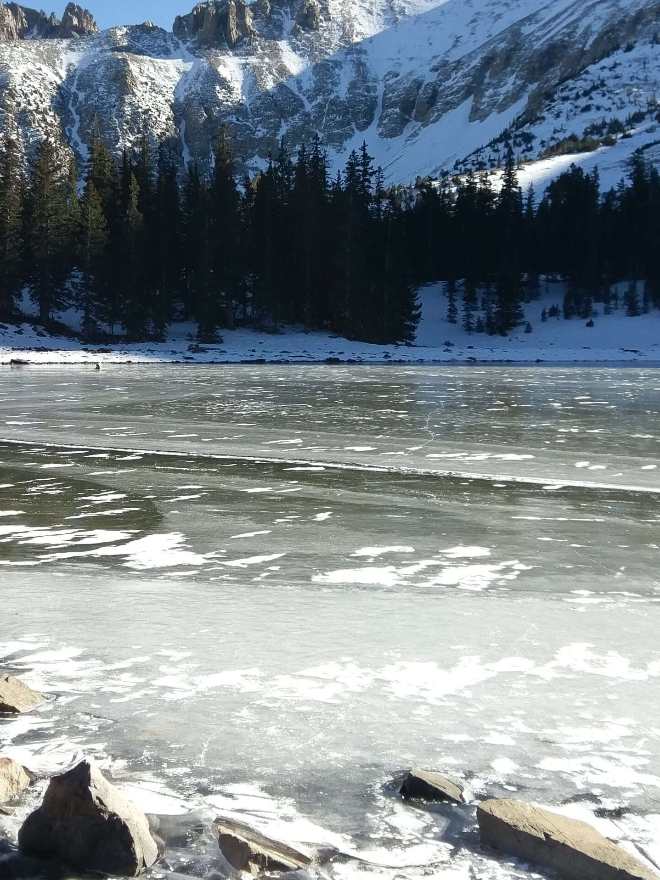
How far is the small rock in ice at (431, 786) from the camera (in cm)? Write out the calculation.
Edges: (400, 782), (463, 789)
Actual size ≈ 25.6 cm
Size in pixels = √((463 - 400)² + (789 - 782)²) = 63 px
Focal length ≈ 990 px
Depth = focal length × actual size / size in pixels = 990 × 25.6 / 63 = 402.3 cm
